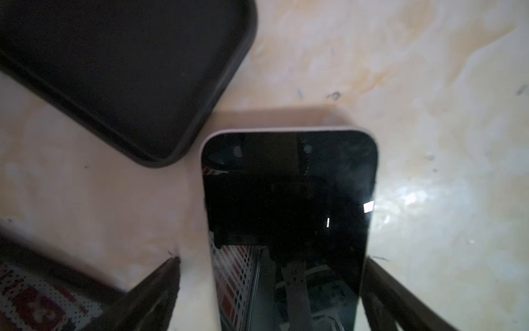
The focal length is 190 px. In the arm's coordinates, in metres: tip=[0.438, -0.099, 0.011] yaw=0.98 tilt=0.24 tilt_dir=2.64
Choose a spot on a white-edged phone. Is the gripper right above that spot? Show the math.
White-edged phone: pixel (288, 200)
Spot straight below the gripper: (266, 271)
Offset right in the picture ≈ 0.010 m
Offset up in the picture ≈ 0.038 m
Picture right, in the arm's axes = (cos(yaw), sin(yaw)) = (cos(0.98), sin(0.98)) = (0.557, 0.830)
Picture up, in the arm's axes = (-sin(yaw), cos(yaw)) = (-0.830, 0.557)
Move = offset right × picture right + offset up × picture up = 0.010 × (0.557, 0.830) + 0.038 × (-0.830, 0.557) = (-0.026, 0.029) m
Goal = tip + move = (0.438, -0.099) + (-0.026, 0.029) = (0.412, -0.070) m
Distance to move = √((-0.026)² + 0.029²) = 0.039 m
Lined up (within 0.02 m)? 0.039 ≥ 0.02, so no
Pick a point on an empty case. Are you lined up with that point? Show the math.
Empty case: pixel (123, 71)
Spot straight below the gripper: (266, 271)
Offset right in the picture ≈ -0.056 m
Offset up in the picture ≈ 0.087 m
Picture right, in the arm's axes = (cos(yaw), sin(yaw)) = (cos(0.98), sin(0.98)) = (0.557, 0.830)
Picture up, in the arm's axes = (-sin(yaw), cos(yaw)) = (-0.830, 0.557)
Move = offset right × picture right + offset up × picture up = -0.056 × (0.557, 0.830) + 0.087 × (-0.830, 0.557) = (-0.103, 0.002) m
Goal = tip + move = (0.438, -0.099) + (-0.103, 0.002) = (0.335, -0.097) m
Distance to move = √((-0.103)² + 0.002²) = 0.103 m
Lined up (within 0.02 m)? 0.103 ≥ 0.02, so no
